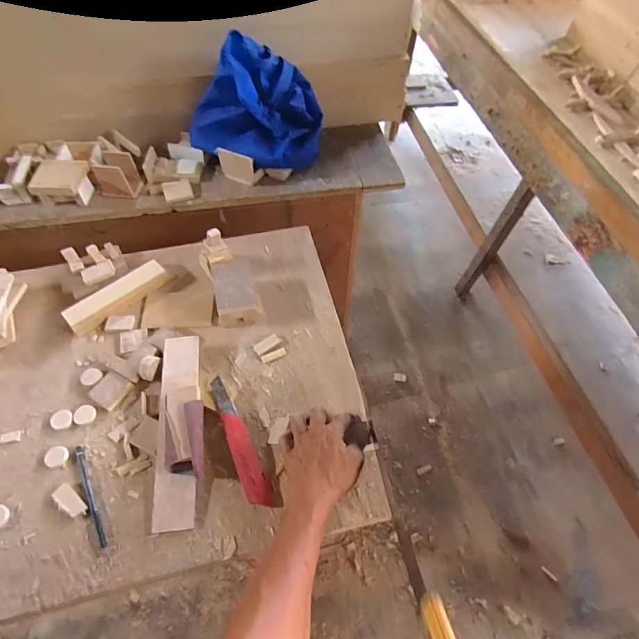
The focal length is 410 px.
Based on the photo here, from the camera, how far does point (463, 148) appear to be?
2207mm

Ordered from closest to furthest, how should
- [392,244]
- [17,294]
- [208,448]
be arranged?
[208,448] < [17,294] < [392,244]

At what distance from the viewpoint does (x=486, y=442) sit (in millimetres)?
1349

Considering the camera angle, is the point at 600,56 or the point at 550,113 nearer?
the point at 550,113

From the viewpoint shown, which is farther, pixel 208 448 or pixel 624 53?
pixel 624 53

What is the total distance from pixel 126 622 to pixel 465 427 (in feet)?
3.67

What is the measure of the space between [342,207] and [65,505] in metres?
0.76

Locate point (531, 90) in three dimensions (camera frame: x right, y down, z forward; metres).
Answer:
(0.572, -0.617, 1.110)

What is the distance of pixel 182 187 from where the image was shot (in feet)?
2.67

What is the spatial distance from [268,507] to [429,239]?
5.224 ft

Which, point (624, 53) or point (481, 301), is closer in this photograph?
point (624, 53)

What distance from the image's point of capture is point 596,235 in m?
1.00

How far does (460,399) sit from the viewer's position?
1423 mm

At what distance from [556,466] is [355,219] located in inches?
40.87

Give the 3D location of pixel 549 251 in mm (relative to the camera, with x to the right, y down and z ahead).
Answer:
(1008, -296, 1802)

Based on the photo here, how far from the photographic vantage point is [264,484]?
0.53 metres

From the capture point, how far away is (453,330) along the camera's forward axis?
5.359ft

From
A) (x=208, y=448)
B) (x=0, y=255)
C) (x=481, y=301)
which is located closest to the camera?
(x=208, y=448)

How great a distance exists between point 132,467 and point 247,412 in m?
0.16

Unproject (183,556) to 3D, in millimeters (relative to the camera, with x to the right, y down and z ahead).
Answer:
(-162, 282, 490)

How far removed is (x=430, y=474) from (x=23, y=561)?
3.581 feet

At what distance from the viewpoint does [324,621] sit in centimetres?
107.7

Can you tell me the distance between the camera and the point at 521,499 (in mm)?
1251
